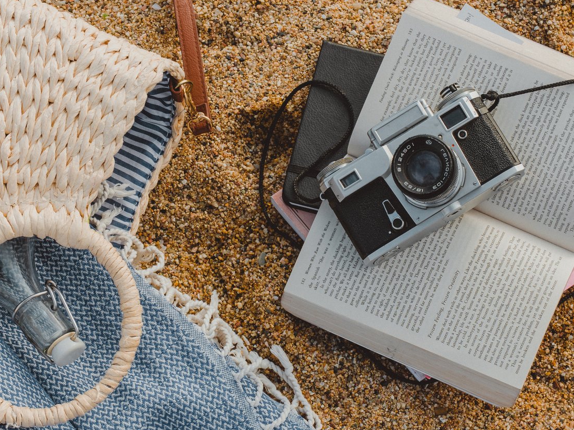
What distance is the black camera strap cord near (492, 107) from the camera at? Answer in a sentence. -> The camera is separated from the black camera strap cord near (492, 107) by 60.1 cm.
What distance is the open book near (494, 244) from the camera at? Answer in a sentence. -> The camera is separated from the open book near (494, 244) by 61.4 cm.
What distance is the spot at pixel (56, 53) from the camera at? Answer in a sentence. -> The camera is separated from the spot at pixel (56, 53) by 50.9 cm.
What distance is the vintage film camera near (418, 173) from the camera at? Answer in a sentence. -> The camera is separated from the vintage film camera near (418, 173) by 57.3 cm.
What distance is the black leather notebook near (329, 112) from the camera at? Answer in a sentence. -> The camera is separated from the black leather notebook near (329, 112) by 63.1 cm.
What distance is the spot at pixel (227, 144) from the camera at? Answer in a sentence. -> The camera is separated from the spot at pixel (227, 144) by 64.3 cm.
